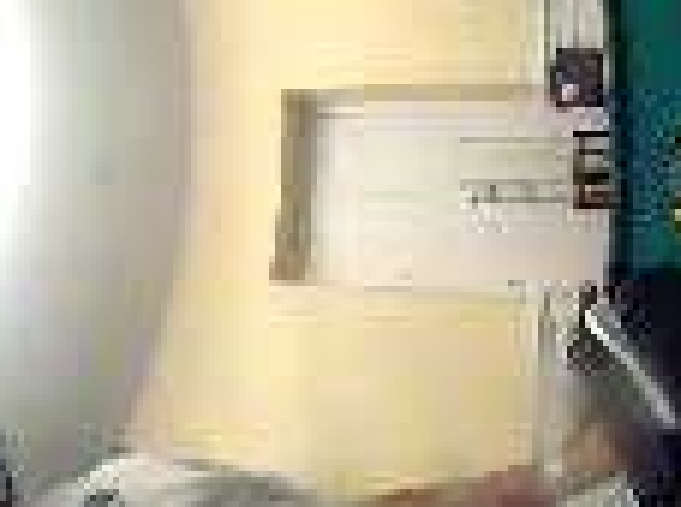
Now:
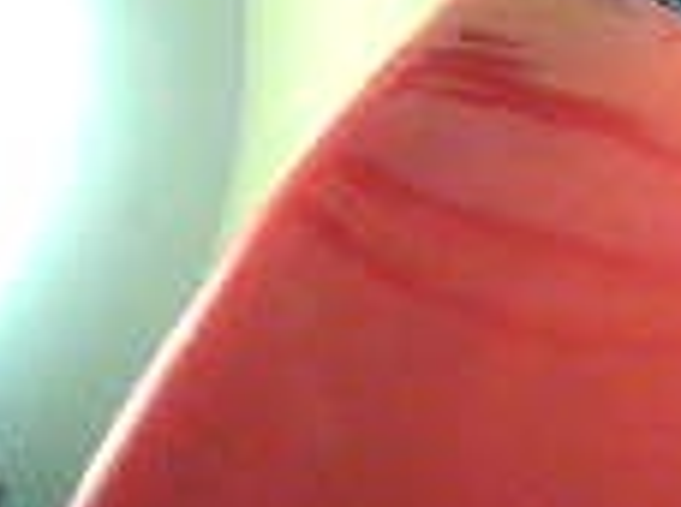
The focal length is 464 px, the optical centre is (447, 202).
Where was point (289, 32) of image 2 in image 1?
out of view
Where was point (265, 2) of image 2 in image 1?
out of view
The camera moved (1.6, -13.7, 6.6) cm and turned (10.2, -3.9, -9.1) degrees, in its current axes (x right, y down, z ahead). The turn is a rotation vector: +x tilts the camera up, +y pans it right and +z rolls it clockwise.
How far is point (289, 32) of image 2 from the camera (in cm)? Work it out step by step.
Same point in image 1: out of view, so can't triangulate
Depth by eye: about 316.6 cm
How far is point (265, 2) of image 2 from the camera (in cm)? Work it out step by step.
Same point in image 1: out of view, so can't triangulate
Depth by eye: about 313.6 cm
